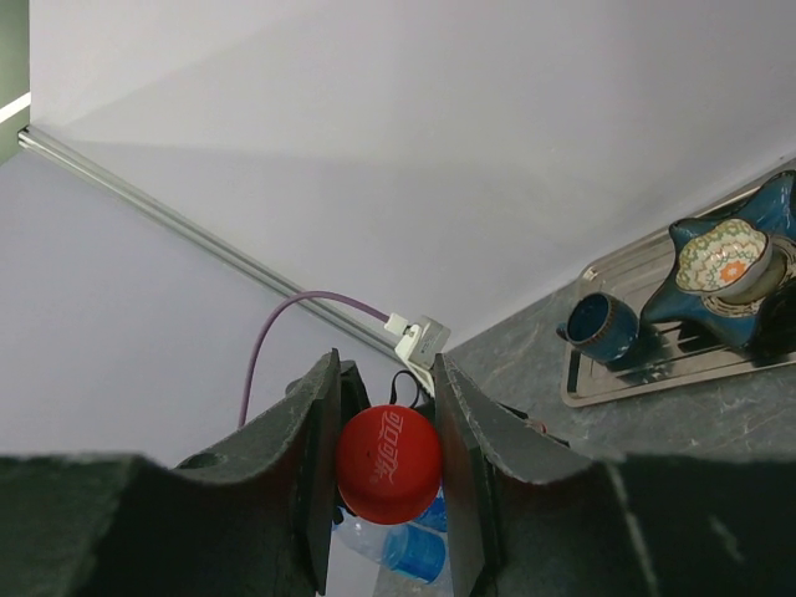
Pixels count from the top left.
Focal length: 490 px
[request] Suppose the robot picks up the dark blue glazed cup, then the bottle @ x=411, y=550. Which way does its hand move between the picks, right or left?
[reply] left
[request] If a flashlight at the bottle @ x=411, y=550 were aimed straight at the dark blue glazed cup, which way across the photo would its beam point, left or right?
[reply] right
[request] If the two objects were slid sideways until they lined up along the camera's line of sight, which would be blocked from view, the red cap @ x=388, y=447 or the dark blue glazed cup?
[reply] the dark blue glazed cup
